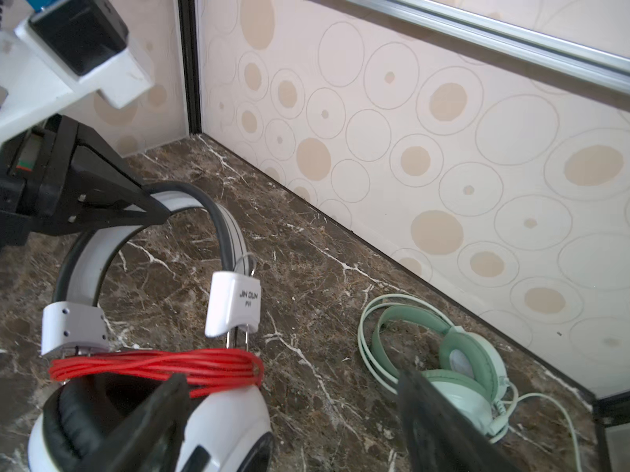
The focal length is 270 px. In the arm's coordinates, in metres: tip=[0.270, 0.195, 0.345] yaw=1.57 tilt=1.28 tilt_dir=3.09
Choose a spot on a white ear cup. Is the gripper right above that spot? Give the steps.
White ear cup: pixel (228, 421)
Going straight down, the gripper lands at: (265, 436)
Offset right in the image ≈ -0.021 m
Offset up in the image ≈ 0.003 m
Image right, in the arm's axes = (cos(yaw), sin(yaw)) = (cos(1.57), sin(1.57)) = (0.001, 1.000)
Image up, in the arm's axes = (-sin(yaw), cos(yaw)) = (-1.000, 0.001)
Move = offset right * image right + offset up * image up = -0.021 * (0.001, 1.000) + 0.003 * (-1.000, 0.001) = (-0.003, -0.021) m
Target = tip + move = (0.270, 0.195) + (-0.003, -0.021) = (0.267, 0.174) m
Distance to move = sqrt((-0.003)^2 + (-0.021)^2) = 0.021 m
Lined up (within 0.02 m)? 0.021 >= 0.02, so no
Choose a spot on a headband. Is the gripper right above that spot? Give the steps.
Headband: pixel (93, 253)
Going straight down, the gripper lands at: (265, 436)
Offset right in the image ≈ -0.151 m
Offset up in the image ≈ 0.116 m
Image right, in the arm's axes = (cos(yaw), sin(yaw)) = (cos(1.57), sin(1.57)) = (0.001, 1.000)
Image up, in the arm's axes = (-sin(yaw), cos(yaw)) = (-1.000, 0.001)
Move = offset right * image right + offset up * image up = -0.151 * (0.001, 1.000) + 0.116 * (-1.000, 0.001) = (-0.116, -0.151) m
Target = tip + move = (0.270, 0.195) + (-0.116, -0.151) = (0.154, 0.044) m
Distance to move = sqrt((-0.116)^2 + (-0.151)^2) = 0.190 m
Lined up (within 0.02 m)? 0.190 >= 0.02, so no
